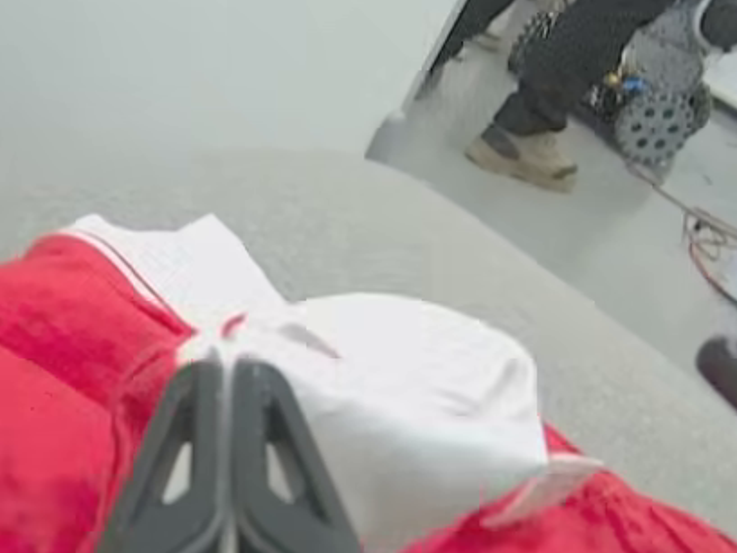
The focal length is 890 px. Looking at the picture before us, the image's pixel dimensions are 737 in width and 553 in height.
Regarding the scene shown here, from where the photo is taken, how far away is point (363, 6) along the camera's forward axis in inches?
40.82

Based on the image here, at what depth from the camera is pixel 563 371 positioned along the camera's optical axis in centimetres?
48.7

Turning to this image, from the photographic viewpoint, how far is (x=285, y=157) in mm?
578

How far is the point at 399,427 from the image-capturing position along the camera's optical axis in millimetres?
124

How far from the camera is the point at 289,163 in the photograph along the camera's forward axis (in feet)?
1.86

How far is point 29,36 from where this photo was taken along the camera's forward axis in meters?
0.73

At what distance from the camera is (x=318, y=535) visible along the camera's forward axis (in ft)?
0.26

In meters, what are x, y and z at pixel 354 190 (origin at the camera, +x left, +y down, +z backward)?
(0.011, -0.055, -0.580)

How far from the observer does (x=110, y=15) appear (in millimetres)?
784

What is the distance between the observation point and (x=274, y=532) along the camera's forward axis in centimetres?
7.8

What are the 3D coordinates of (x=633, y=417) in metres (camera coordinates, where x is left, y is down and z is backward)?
(-0.135, 0.074, -0.486)
